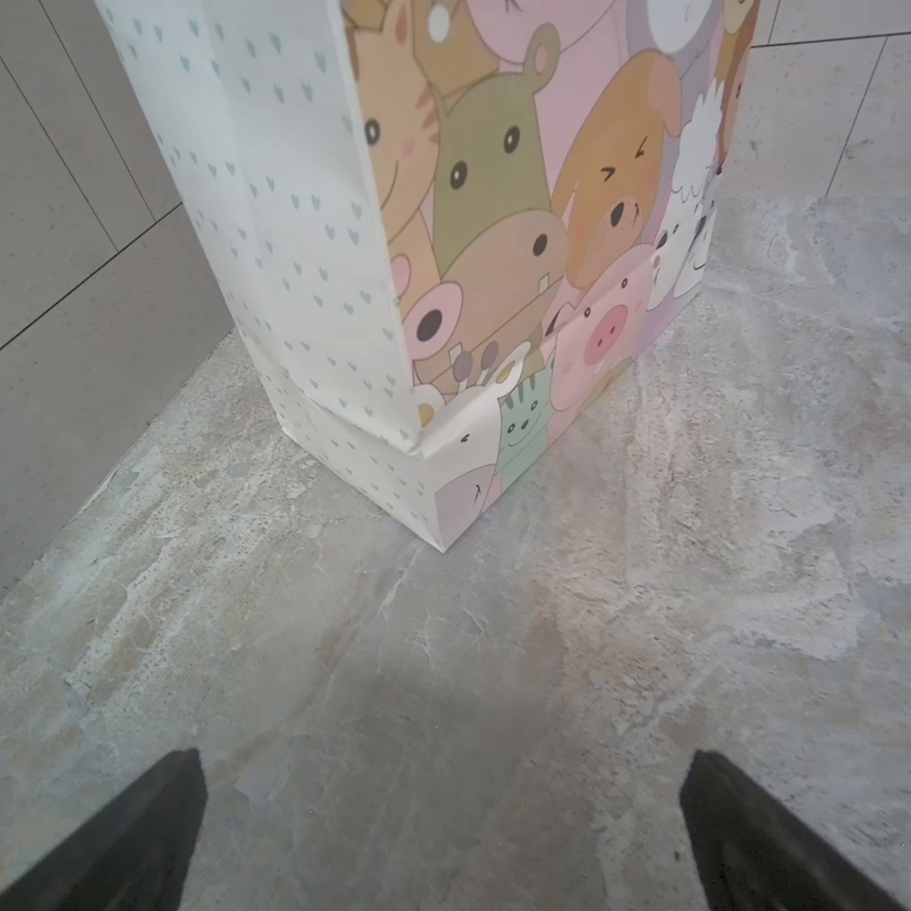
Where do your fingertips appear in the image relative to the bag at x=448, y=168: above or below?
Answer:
below
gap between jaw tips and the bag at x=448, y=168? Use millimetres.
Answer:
119
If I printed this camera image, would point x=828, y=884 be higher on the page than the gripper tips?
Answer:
no
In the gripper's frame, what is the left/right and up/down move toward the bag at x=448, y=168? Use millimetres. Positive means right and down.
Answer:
(3, -96)
